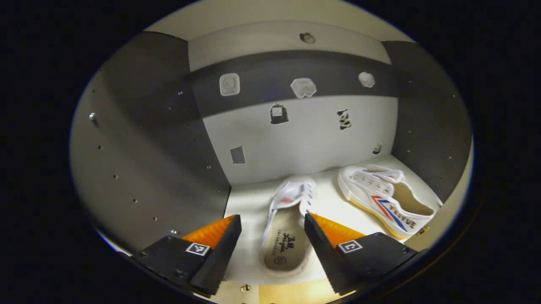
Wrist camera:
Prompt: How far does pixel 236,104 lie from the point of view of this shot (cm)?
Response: 22.0 centimeters

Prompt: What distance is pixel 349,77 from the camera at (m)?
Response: 0.195 meters

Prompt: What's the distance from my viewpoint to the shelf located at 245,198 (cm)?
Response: 27.4 centimeters

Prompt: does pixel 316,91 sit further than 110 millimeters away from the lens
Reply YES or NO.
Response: YES

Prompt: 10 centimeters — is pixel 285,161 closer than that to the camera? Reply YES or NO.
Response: NO

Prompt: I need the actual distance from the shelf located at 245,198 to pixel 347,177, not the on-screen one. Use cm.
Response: 21.6 centimeters

